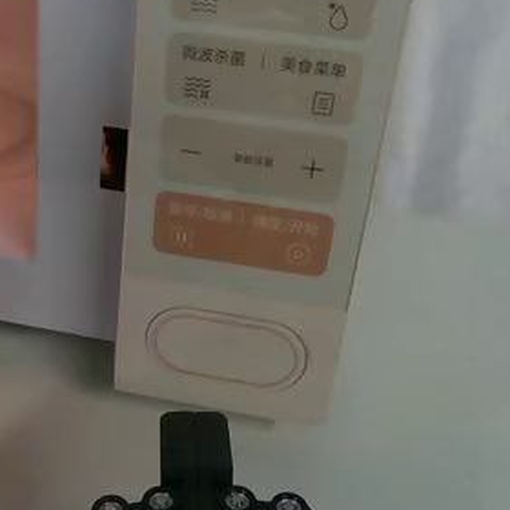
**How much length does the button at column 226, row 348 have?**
Roughly 5.8 cm.

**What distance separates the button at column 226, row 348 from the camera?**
Roughly 25.8 cm.

